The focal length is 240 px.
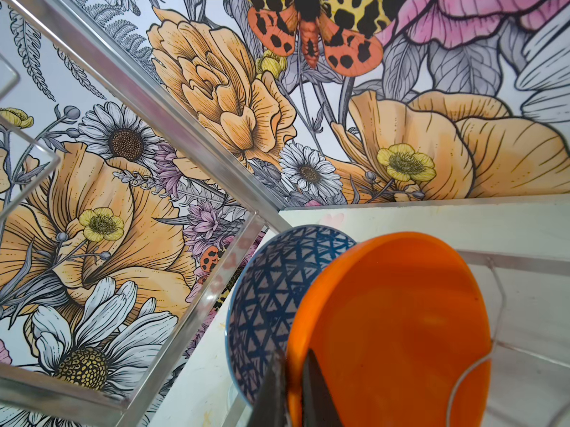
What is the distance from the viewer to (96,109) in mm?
435

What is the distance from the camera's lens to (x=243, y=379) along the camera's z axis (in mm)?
122

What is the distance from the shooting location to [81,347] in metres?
0.416

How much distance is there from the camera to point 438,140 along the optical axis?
8.94 inches

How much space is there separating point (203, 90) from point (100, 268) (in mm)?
341

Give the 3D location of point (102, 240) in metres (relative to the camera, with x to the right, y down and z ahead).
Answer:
(-0.324, 0.045, 0.436)

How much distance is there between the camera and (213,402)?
0.323 m

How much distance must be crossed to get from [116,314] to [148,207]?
193 mm

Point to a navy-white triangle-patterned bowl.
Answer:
(265, 295)

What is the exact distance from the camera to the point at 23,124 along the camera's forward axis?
389 mm

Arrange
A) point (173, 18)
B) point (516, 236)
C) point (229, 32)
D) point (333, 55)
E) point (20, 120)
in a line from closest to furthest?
point (516, 236), point (333, 55), point (229, 32), point (173, 18), point (20, 120)

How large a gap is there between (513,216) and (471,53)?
12.7 centimetres

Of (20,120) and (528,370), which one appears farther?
(20,120)

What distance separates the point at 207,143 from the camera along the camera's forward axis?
1.652ft

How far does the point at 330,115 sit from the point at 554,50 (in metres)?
0.178

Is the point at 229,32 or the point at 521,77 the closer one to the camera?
the point at 521,77

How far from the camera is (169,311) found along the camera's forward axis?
0.488 metres

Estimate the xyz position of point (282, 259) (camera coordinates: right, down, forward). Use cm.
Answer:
(-0.1, 2.7, 14.6)
